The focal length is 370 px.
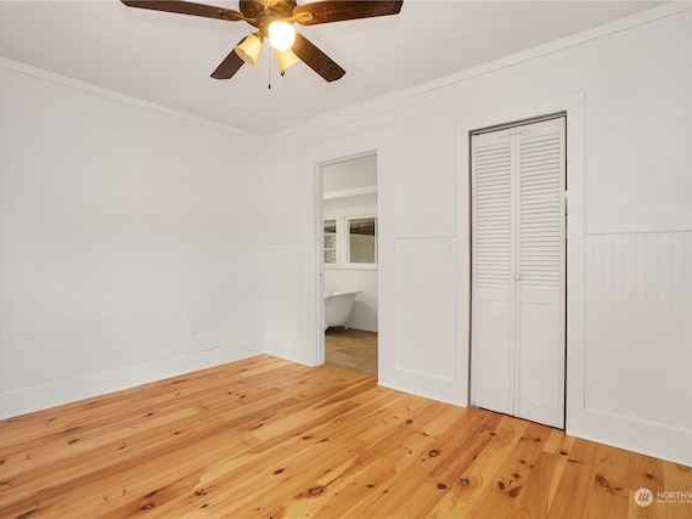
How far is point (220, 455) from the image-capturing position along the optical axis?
2.18 metres

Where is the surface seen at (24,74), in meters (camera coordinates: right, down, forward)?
(-2.44, -1.40, 2.71)

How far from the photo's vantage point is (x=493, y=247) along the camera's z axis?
285 centimetres

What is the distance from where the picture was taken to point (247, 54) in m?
1.85

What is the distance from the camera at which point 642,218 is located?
2.24 m

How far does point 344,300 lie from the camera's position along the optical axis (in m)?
5.75

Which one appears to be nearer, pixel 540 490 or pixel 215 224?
pixel 540 490

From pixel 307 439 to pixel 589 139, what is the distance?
266cm

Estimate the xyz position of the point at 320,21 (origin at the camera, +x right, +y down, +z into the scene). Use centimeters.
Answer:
(-13, -116, 177)

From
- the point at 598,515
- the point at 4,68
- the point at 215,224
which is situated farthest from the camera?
the point at 215,224

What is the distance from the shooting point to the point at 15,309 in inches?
105

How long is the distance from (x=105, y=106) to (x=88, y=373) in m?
2.29

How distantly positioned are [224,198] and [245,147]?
0.69 metres

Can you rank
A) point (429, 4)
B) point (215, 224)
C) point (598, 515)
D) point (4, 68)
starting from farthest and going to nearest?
point (215, 224)
point (4, 68)
point (429, 4)
point (598, 515)

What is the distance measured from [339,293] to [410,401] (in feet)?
9.00

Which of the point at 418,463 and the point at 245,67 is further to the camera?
the point at 245,67

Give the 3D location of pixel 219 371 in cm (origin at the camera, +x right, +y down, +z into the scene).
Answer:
(-131, 116, 375)

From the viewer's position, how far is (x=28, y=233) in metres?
2.72

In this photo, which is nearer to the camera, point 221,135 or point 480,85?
point 480,85

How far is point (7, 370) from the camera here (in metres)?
2.62

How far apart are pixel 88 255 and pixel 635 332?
4.02 m

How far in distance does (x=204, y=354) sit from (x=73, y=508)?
2150 mm

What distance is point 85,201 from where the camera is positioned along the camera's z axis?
3.02 m
